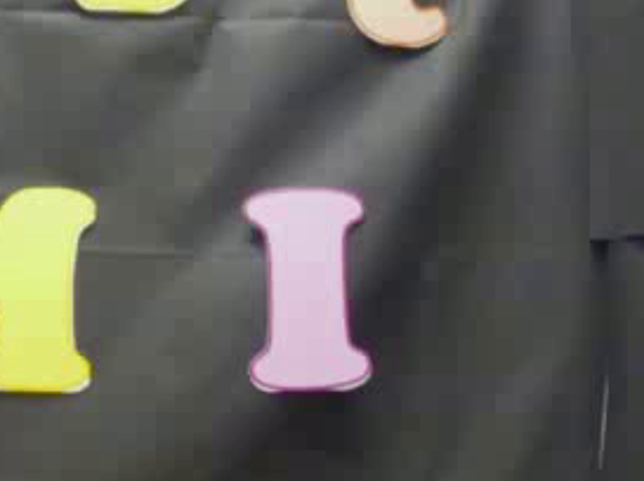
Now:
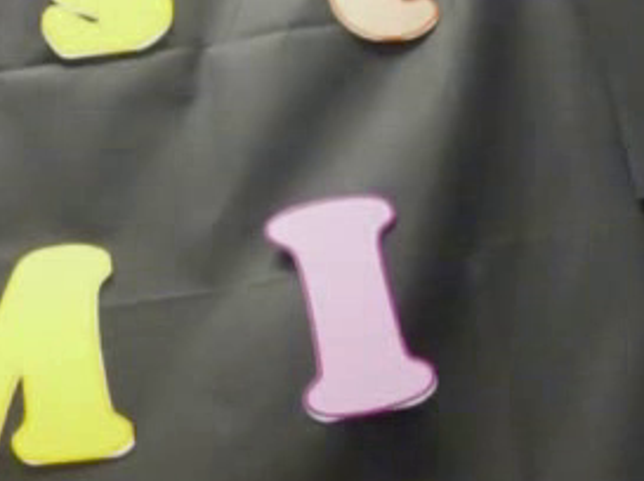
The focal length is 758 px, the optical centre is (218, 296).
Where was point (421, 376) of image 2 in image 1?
[359, 364]
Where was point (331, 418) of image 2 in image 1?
[272, 389]
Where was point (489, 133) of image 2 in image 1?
[468, 149]
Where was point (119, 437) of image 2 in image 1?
[76, 376]
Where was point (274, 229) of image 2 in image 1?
[252, 208]
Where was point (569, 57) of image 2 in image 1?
[560, 91]
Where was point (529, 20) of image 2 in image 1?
[532, 48]
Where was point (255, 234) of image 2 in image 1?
[234, 208]
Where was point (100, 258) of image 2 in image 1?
[85, 206]
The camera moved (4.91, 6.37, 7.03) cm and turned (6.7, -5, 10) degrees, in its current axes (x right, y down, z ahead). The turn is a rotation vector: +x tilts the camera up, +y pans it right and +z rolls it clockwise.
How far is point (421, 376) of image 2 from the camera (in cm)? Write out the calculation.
Same point in image 1: (359, 364)
Lens distortion: too large to triangulate
Depth ≈ 88.9 cm
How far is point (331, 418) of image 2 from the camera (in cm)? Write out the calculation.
Same point in image 1: (272, 389)
Lens distortion: too large to triangulate
Depth ≈ 88.0 cm
